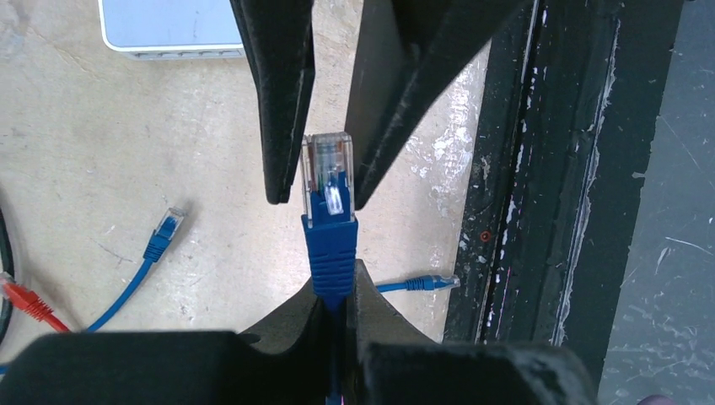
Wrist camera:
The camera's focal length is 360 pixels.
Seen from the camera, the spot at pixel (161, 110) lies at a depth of 0.274 m.
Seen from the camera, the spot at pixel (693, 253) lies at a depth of 0.312 m.
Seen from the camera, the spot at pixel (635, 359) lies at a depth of 0.316 m.
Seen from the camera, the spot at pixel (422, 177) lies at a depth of 0.295 m.
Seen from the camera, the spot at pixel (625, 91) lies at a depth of 0.294 m.
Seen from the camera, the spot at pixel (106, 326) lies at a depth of 0.284 m.
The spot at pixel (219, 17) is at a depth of 0.251 m.
